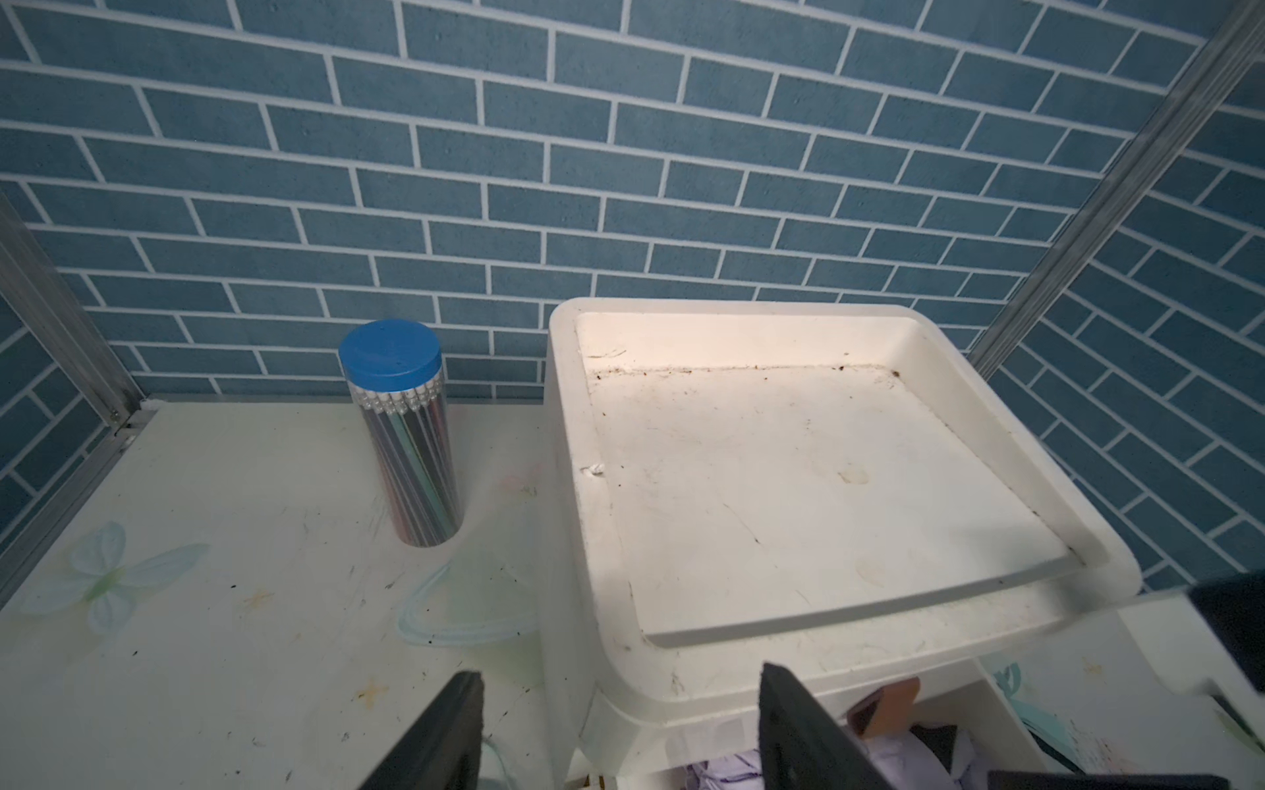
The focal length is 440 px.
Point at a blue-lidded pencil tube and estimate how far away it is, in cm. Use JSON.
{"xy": [389, 352], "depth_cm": 31.9}
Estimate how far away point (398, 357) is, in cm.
31.8
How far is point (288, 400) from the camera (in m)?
0.556
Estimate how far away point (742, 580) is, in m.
0.188
